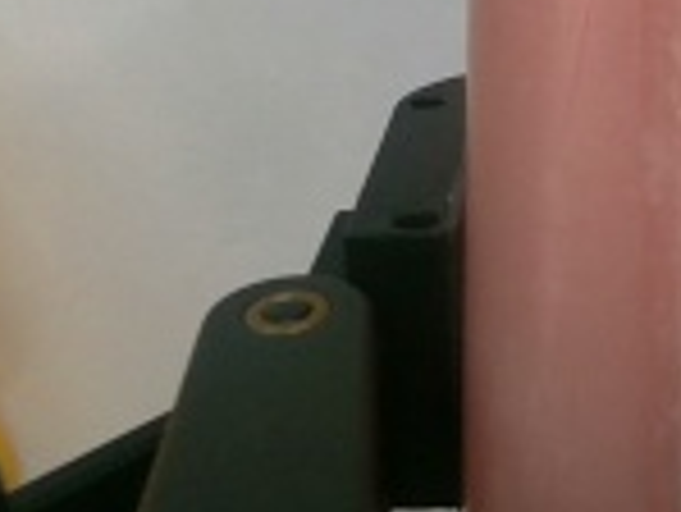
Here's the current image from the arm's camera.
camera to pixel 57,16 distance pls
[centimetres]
20.9 cm

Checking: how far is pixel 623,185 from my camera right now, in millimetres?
65 mm

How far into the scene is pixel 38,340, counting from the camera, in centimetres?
19.6 cm

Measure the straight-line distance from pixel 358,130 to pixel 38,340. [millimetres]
68 mm

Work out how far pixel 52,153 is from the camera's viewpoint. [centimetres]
20.3 cm

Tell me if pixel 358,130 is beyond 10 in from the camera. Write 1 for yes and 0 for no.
0

